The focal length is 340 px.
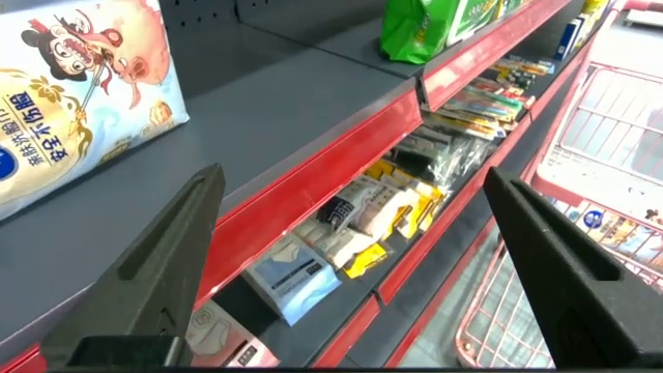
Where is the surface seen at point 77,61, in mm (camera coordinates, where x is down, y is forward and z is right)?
(-76, 196, -150)

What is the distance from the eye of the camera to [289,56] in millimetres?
389

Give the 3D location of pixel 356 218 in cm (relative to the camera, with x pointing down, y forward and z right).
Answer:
(5.3, 67.7, 4.6)

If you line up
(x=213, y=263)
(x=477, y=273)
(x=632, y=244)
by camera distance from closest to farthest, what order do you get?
(x=213, y=263)
(x=632, y=244)
(x=477, y=273)

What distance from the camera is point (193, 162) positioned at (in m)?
0.244

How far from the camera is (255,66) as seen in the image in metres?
0.366

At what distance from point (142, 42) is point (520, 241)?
0.246m

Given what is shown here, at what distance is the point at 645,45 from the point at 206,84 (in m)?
3.706

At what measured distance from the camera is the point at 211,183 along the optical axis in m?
0.119

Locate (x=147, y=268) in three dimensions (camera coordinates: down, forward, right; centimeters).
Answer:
(1.9, 8.2, -4.6)

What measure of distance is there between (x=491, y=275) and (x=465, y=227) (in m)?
0.173

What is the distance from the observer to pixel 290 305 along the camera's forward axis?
55.2cm

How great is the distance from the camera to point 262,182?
0.761 ft

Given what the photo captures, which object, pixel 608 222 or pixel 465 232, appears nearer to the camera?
pixel 608 222

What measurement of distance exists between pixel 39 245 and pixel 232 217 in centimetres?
10.8

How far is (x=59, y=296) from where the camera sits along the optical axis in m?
0.169

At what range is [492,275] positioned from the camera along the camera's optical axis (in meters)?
1.103

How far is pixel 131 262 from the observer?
3.34 inches

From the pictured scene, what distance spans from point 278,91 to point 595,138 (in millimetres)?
2039

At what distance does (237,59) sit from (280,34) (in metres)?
0.092

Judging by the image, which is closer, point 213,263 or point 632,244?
point 213,263

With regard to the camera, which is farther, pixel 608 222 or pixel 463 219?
pixel 463 219

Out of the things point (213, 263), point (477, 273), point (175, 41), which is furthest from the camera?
point (477, 273)
